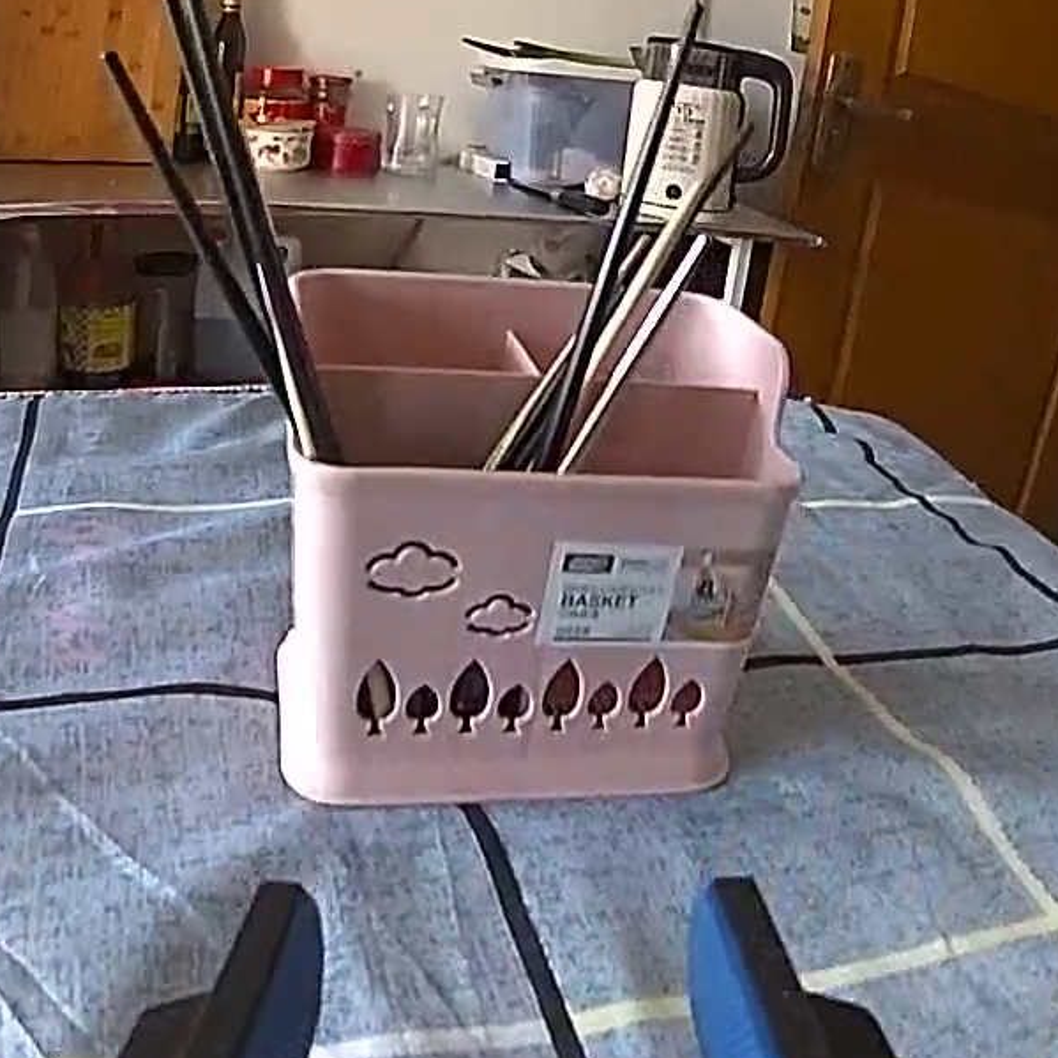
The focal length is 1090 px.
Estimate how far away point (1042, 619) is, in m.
0.483
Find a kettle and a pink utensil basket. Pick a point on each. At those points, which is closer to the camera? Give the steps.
Kettle: at (705, 128), depth ≈ 123.8 cm
Pink utensil basket: at (490, 638), depth ≈ 31.1 cm
Comparison: 31.1 < 123.8
Answer: pink utensil basket
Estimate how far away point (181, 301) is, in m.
1.487
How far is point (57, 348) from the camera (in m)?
1.439
